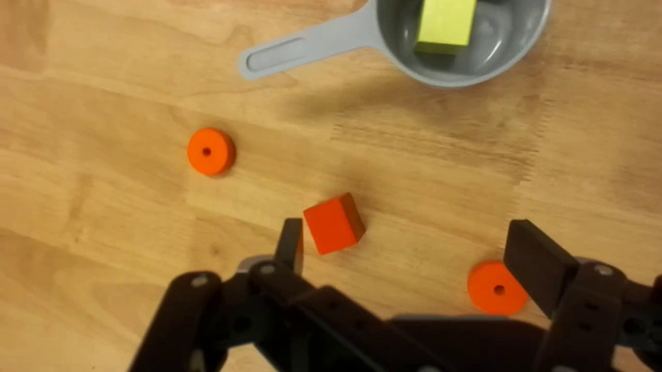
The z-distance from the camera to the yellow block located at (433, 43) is 0.221 m.
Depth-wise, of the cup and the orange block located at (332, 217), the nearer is the cup.
